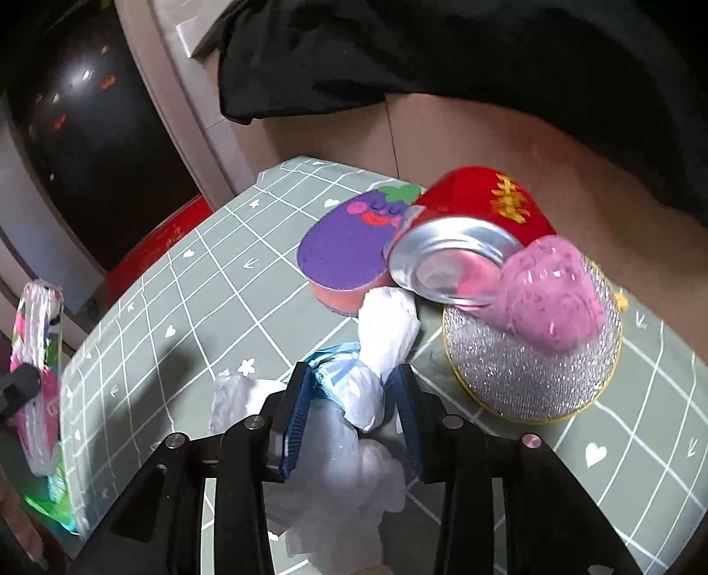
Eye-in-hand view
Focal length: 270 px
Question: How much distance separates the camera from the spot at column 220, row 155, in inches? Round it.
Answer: about 21 inches

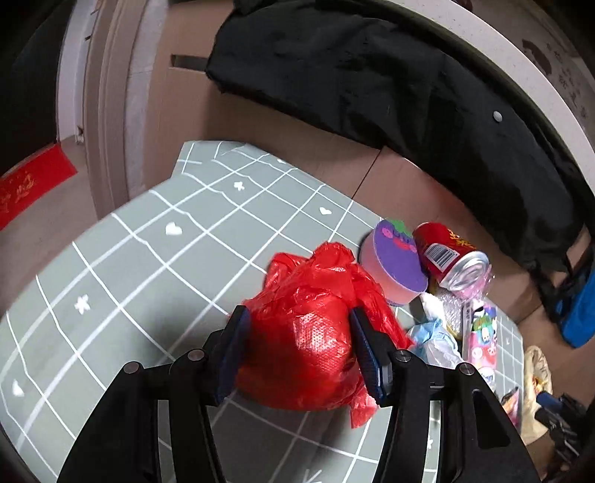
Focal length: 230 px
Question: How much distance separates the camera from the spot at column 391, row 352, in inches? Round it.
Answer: about 3 inches

